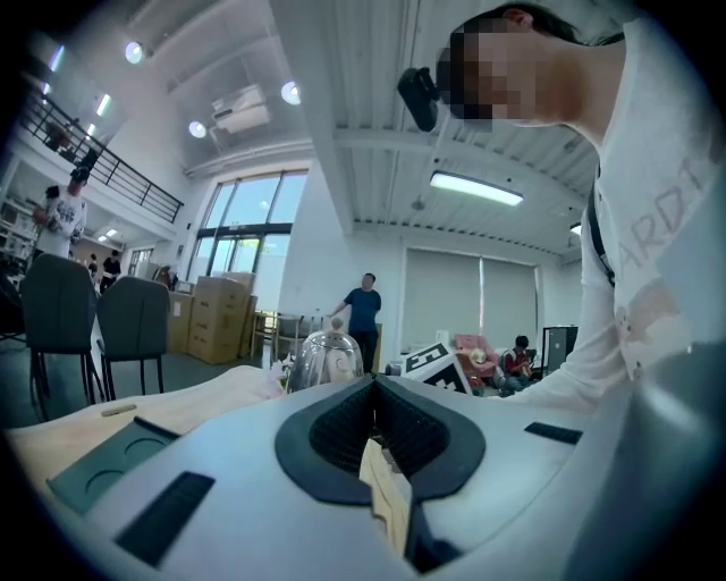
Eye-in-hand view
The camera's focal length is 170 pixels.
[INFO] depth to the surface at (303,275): 3.13 metres
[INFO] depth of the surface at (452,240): 3.35 metres
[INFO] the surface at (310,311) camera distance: 3.06 metres
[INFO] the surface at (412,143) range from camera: 1.38 metres
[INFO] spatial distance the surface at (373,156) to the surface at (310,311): 2.66 metres
